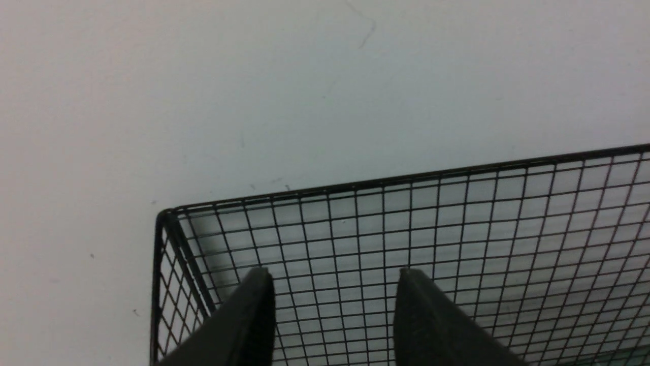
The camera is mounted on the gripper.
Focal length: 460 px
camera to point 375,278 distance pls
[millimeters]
254
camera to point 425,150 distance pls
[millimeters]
206
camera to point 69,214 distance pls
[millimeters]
209
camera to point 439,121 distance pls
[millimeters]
197
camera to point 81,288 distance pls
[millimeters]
236
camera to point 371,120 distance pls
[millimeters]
193
